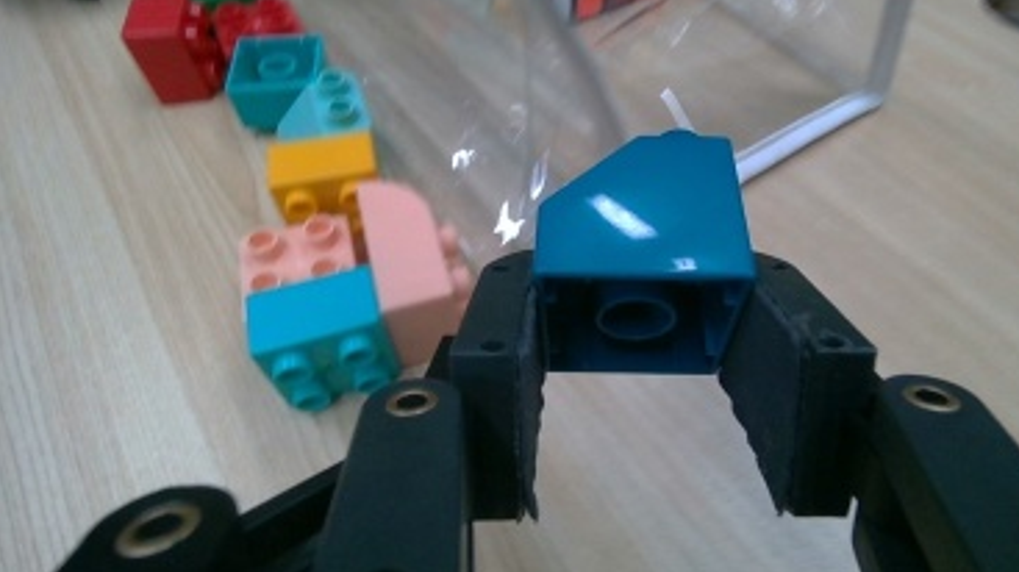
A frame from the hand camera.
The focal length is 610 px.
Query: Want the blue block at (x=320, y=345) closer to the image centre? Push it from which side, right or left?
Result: left
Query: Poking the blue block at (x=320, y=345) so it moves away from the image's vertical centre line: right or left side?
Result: right
